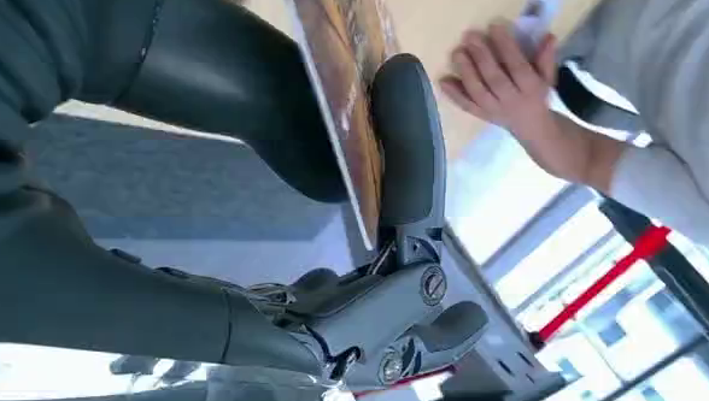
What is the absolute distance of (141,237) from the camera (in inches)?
70.06

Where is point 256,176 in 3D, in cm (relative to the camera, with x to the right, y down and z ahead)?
(-32.8, -8.3, 179.6)

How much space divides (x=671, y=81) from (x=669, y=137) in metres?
0.086

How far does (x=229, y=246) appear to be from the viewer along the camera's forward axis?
2.043m

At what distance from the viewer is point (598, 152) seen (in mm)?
750

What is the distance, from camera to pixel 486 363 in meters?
1.200

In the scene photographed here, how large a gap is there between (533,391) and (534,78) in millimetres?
871

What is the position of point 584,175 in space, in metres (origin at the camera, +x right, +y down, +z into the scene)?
(0.351, -0.039, 0.769)

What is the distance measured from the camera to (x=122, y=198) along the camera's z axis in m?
1.603

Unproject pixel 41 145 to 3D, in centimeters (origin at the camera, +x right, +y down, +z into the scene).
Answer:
(-77.2, -13.9, 134.5)

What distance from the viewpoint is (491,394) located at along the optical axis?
1.176m

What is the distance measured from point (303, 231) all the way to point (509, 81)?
1701 mm

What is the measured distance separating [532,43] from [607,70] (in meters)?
0.390

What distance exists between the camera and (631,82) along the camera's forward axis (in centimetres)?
84.4

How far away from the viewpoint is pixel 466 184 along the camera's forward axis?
8.277ft

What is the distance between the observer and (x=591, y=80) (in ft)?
3.255

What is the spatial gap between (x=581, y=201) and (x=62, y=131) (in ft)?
9.307

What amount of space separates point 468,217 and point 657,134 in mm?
2058
